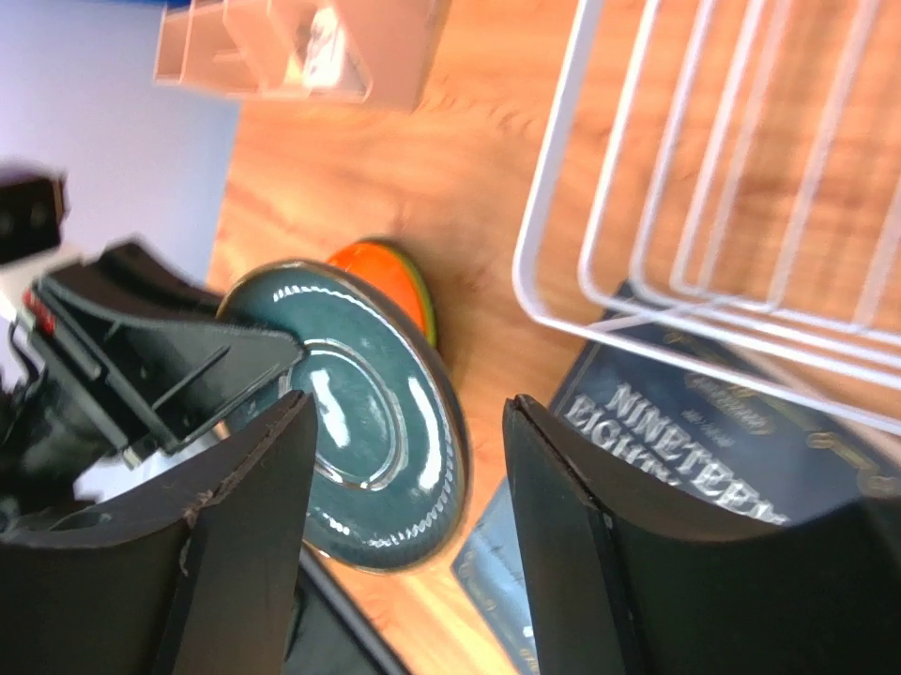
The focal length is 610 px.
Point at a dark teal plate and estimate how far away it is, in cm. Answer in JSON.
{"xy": [391, 462], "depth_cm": 22.7}
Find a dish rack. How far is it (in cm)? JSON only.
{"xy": [809, 231], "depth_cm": 25.2}
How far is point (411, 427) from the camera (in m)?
0.216
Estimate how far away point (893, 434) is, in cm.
22.4
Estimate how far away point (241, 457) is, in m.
0.102
